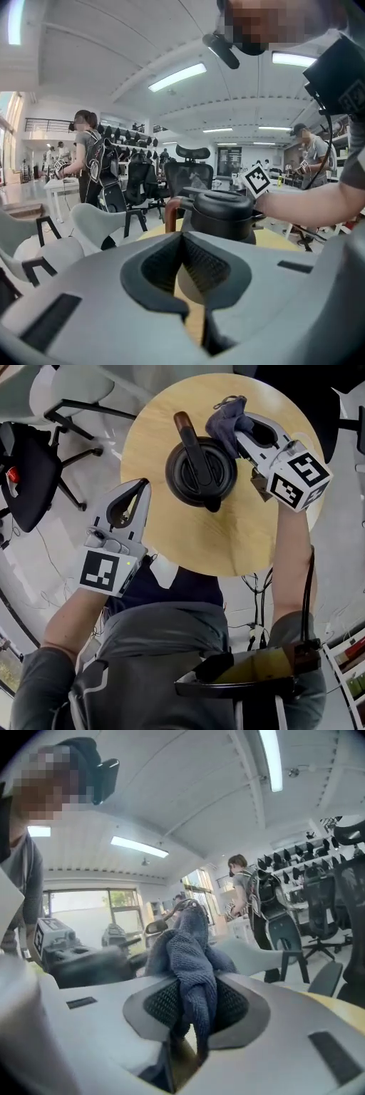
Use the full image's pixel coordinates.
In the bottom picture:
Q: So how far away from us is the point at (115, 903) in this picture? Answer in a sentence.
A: The point at (115, 903) appears at a camera distance of 310 cm.
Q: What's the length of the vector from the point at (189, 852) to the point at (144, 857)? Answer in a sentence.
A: Taking depth into account, the point at (189, 852) and the point at (144, 857) are 119 cm apart.
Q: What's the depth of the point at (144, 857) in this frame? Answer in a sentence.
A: As far as I can tell, the point at (144, 857) is 266 cm from the camera.
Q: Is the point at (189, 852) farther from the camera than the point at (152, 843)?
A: yes
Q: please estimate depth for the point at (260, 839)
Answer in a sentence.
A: The distance from the camera to the point at (260, 839) is 221 cm.
